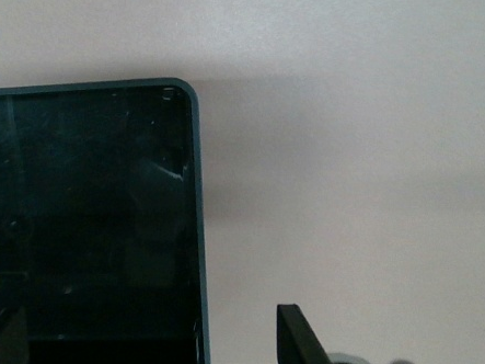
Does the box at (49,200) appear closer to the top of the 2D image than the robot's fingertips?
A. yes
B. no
A. yes
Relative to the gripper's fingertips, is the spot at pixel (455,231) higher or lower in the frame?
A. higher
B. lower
A. higher
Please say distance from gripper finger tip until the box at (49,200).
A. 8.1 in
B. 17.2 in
A. 8.1 in
